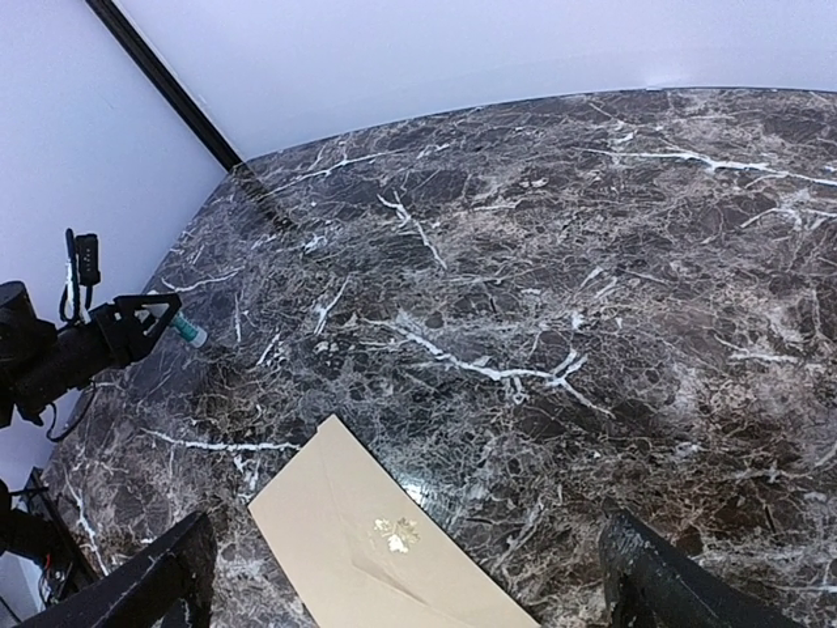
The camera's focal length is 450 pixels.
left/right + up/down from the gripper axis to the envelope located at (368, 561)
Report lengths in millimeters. Move the gripper 26 millimeters left and 169 millimeters down.
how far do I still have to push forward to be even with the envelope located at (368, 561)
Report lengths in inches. Something like 4.1 inches.
